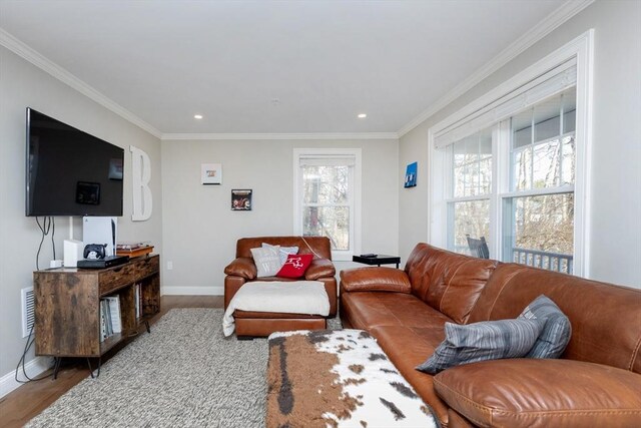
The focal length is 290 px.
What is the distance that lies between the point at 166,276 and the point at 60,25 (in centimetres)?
329

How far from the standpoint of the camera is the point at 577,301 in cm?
123

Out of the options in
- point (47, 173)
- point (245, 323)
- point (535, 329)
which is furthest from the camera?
point (245, 323)

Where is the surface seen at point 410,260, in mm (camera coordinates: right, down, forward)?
(900, 463, 2941)

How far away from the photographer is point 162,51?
2150mm

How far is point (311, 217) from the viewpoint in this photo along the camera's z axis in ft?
14.6

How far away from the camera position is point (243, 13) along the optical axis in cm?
175

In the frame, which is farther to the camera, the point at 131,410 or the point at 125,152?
the point at 125,152

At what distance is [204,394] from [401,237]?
3.20m

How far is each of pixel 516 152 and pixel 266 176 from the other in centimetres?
308

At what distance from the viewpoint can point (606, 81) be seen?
157 cm

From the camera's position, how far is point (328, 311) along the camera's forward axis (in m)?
2.64

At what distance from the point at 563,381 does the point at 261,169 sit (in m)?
3.99

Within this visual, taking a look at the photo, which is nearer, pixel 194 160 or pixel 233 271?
pixel 233 271

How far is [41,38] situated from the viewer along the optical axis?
2000 mm

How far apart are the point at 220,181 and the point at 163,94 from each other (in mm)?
1561

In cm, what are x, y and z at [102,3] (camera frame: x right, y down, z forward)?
(-124, -120, 167)

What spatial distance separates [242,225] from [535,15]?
3.80 metres

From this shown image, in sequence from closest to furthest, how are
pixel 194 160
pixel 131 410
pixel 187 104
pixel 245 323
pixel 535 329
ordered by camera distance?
pixel 535 329 → pixel 131 410 → pixel 245 323 → pixel 187 104 → pixel 194 160

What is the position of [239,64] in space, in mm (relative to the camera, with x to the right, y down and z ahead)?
(-644, -1192, 2340)

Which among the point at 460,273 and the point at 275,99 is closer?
the point at 460,273

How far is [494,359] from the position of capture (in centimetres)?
105

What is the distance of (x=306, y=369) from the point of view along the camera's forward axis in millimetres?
1327
